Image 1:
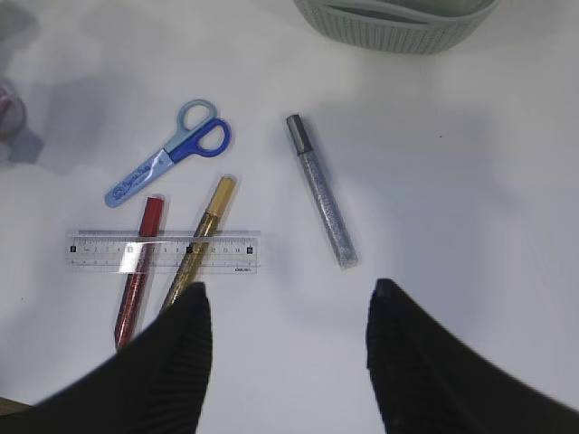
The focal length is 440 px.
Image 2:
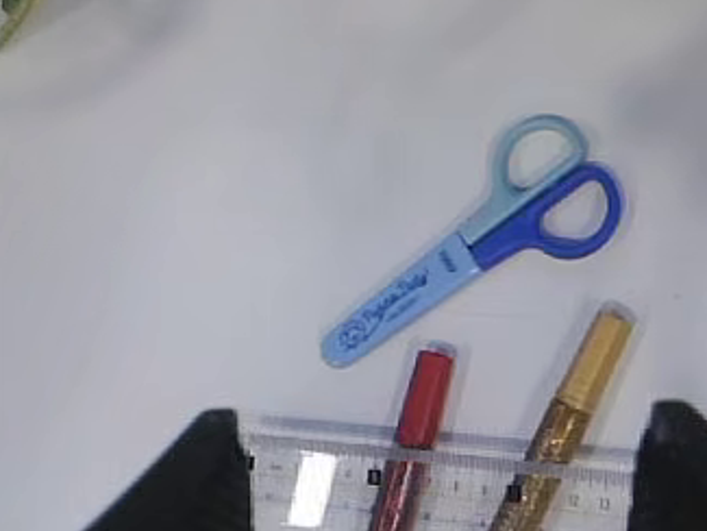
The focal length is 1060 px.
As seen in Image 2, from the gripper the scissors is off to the right.
